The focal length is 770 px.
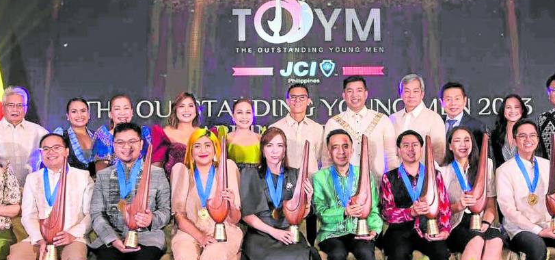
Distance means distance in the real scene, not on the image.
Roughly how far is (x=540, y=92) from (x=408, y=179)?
4.67 feet

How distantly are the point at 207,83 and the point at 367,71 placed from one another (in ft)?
3.99

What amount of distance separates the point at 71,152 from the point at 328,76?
1986mm

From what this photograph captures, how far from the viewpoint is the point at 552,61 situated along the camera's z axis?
232 inches

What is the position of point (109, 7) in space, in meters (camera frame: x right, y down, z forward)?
(-1.28, -0.93, 5.94)

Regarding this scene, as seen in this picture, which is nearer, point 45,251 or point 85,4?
point 45,251

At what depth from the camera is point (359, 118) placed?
572 cm

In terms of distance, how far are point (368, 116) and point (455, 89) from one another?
675mm

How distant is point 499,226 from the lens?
5379 mm

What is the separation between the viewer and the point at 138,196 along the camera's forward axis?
506cm

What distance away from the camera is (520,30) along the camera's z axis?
5895mm

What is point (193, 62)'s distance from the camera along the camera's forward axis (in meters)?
5.90

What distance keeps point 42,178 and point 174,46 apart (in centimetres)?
142

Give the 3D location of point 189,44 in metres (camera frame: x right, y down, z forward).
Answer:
(-0.67, -0.66, 5.92)

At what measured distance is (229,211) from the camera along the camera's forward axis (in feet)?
17.2

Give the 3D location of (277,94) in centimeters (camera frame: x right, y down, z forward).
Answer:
(0, -27, 587)

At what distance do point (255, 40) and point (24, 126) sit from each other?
6.06 ft

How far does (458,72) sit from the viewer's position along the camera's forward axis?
5.87 metres

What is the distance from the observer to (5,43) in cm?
589
